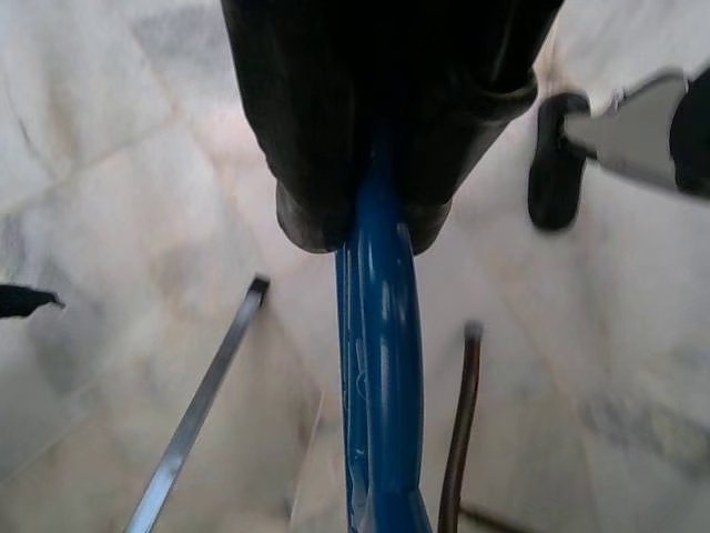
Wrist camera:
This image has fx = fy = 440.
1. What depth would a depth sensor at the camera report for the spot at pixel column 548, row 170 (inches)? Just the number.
22.7
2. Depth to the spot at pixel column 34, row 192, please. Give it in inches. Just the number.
24.2
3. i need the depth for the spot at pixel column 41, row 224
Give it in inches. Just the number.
24.2
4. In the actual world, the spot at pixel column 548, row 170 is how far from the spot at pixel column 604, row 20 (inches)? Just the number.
8.6
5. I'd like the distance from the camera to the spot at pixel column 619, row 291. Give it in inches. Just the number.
24.1
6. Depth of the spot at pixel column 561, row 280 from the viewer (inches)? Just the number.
24.0
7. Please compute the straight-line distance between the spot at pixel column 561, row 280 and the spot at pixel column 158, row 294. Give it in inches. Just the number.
21.9
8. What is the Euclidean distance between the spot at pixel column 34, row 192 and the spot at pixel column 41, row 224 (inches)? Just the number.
1.8
